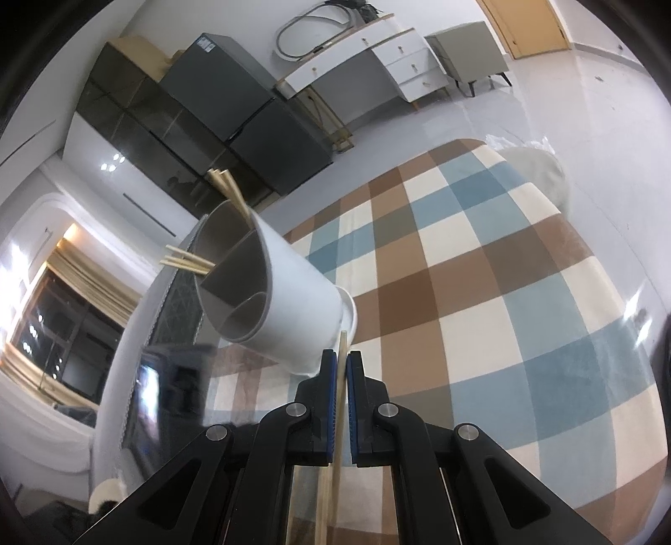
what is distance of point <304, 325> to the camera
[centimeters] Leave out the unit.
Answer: 22.6
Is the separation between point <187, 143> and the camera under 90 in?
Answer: yes
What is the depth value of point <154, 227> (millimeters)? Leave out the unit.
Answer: 2077
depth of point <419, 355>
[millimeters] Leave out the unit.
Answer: 217
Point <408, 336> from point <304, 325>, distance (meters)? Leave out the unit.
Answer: 0.097
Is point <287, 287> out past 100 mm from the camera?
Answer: yes
